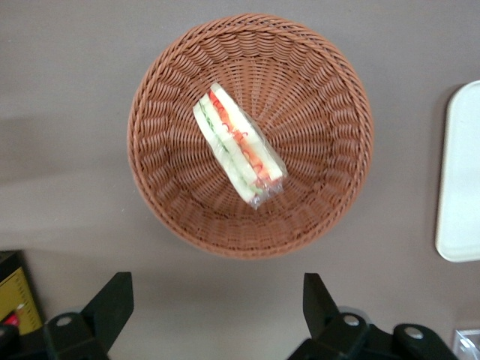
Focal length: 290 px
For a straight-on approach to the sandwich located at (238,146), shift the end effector 9mm right and 67mm up.
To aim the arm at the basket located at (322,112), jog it 117mm right and 108mm up.
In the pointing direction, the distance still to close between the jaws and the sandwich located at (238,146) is 151mm.
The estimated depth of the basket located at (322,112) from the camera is 372mm.
